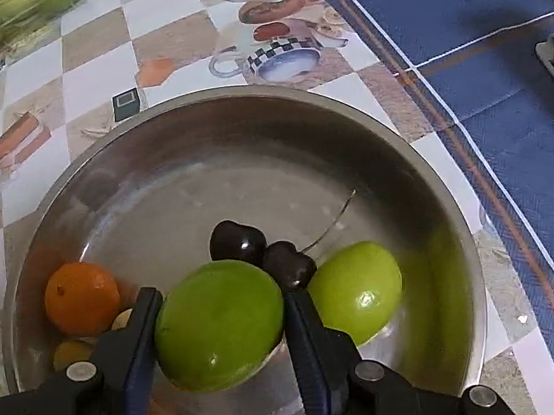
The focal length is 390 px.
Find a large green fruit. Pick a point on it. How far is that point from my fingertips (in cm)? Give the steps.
Where the fingertips would meet: pixel (222, 306), depth ≈ 12.9 cm
Large green fruit: pixel (220, 319), depth ≈ 10.0 cm
Forward = object depth - fingertip depth = 10.0 - 12.9 = -2.9 cm
Right of the fingertips ≈ -0.1 cm
Down from the fingertips ≈ -0.5 cm
Total distance = √(forward² + right² + down²) = √((-2.9)² + (-0.1)² + (-0.5)²) = 2.9 cm
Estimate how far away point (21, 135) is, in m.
0.29
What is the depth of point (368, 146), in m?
0.18
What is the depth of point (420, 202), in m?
0.16
